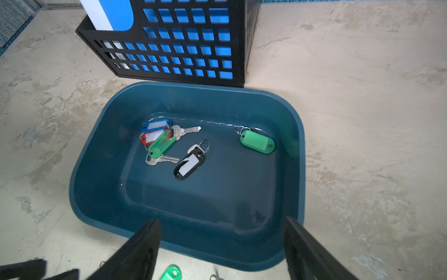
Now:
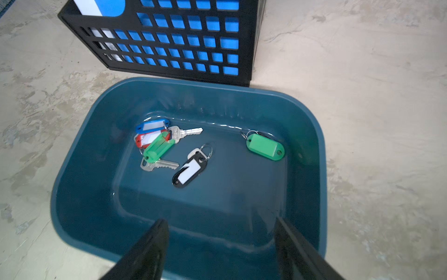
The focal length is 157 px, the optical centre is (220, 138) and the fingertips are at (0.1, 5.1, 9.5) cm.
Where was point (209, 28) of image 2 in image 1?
[205, 38]
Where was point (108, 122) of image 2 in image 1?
[116, 123]
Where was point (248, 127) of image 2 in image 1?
[241, 125]
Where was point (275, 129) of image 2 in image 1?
[266, 125]
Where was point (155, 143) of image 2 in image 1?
[158, 141]
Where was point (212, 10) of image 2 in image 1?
[207, 23]
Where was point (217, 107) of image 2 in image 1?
[214, 107]
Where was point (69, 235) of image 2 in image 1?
[88, 217]
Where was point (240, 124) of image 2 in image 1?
[235, 122]
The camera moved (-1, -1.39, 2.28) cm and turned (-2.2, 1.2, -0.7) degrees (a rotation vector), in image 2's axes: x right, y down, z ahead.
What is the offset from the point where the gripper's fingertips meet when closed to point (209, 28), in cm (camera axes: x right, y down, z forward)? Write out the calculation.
Match in image 1: (205, 38)
Lens distortion: small
Corrected for the turn = (205, 38) rotated by (2.2, -1.2, 0.7) degrees = (203, 29)
Parallax in x = 203 - 209 = -6 px, too small to triangulate
Estimated depth: about 17.7 cm
Right of the camera: about -1.3 cm
Down from the camera: about -11.6 cm
From the fingertips = (right, down, depth) - fingertips = (-1.3, -11.6, 17.7) - (0.1, 5.1, 9.5) = (-1.4, -16.7, 8.2) cm
Between the fingers? no
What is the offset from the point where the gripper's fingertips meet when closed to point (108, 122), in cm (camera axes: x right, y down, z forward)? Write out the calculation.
Match in image 1: (116, 123)
Lens distortion: small
Corrected for the turn = (116, 123) rotated by (2.2, -1.2, 0.7) degrees = (111, 115)
Parallax in y = 115 - 122 = -7 px, too small to triangulate
Estimated depth: about 20.1 cm
Right of the camera: about -14.4 cm
Down from the camera: about -1.9 cm
From the fingertips = (right, down, depth) - fingertips = (-14.4, -1.9, 20.1) - (0.1, 5.1, 9.5) = (-14.5, -7.0, 10.6) cm
Between the fingers? no
